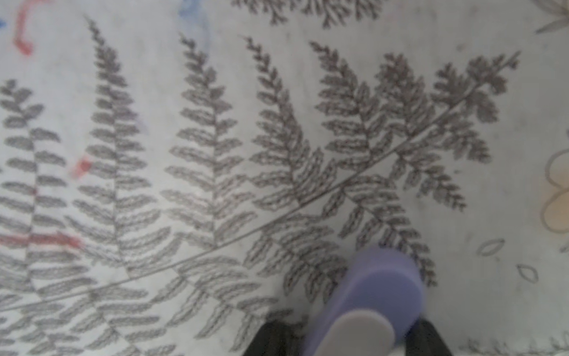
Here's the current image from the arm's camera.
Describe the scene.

A rounded purple object with a paler end sits at the bottom of the view, between dark gripper fingers. Behind it is a light surface printed with a large fern leaf and other plant drawings. There are a few red and blue marks on the left side.

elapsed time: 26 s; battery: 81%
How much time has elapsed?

26 seconds have elapsed.

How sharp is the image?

Somewhat soft and blurry

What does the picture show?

A gripper's dark fingers are around a rounded purple object above a light surface with a fern print.

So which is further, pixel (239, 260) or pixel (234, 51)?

Pixel (239, 260)

